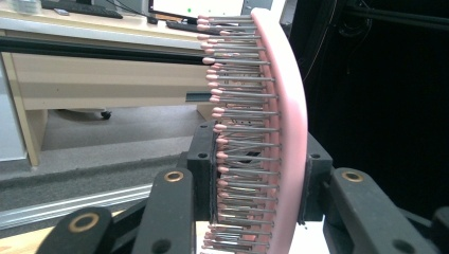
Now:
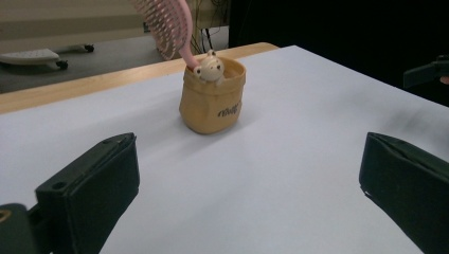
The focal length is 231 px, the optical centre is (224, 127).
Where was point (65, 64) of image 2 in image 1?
[108, 114]
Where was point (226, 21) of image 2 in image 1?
hidden
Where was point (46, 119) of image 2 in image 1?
out of view
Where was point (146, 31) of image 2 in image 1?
[188, 100]
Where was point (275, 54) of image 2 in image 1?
hidden
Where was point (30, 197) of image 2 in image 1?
out of view
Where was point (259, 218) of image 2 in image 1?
out of view
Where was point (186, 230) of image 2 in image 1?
out of view
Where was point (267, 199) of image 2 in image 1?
out of view
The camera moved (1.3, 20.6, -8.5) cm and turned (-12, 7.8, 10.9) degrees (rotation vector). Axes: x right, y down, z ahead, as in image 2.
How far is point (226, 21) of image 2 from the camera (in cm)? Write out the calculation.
Match in image 1: hidden, so can't triangulate
Estimated depth ≈ 176.9 cm
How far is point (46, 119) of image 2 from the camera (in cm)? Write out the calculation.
Match in image 1: out of view, so can't triangulate
Estimated depth ≈ 29.2 cm
